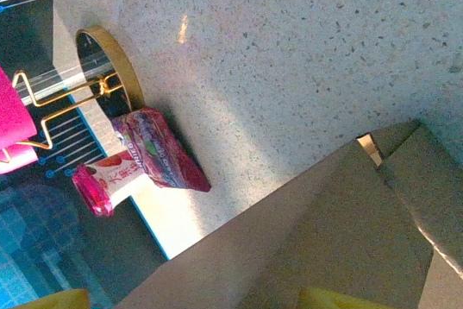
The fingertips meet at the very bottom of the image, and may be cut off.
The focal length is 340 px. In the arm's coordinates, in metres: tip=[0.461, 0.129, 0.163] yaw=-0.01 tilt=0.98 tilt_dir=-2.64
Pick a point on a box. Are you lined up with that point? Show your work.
Box: at (351, 228)
Going straight down, the gripper lands at: (459, 98)
Offset right in the picture ≈ 0.008 m, ignoring height (the point only appears left of the landing spot because of the viewpoint)
Offset up in the picture ≈ -0.021 m
Picture right, in the arm's axes = (cos(yaw), sin(yaw)) = (cos(-0.01), sin(-0.01)) = (1.000, -0.010)
Picture up, in the arm's axes = (-sin(yaw), cos(yaw)) = (0.010, 1.000)
Move = offset right × picture right + offset up × picture up = 0.008 × (1.000, -0.010) + (-0.021) × (0.010, 1.000) = (0.008, -0.021) m
Goal = tip + move = (0.461, 0.129) + (0.008, -0.021) = (0.469, 0.108) m
Distance to move = √(0.008² + (-0.021)²) = 0.022 m
Lined up (within 0.02 m)? 0.022 ≥ 0.02, so no
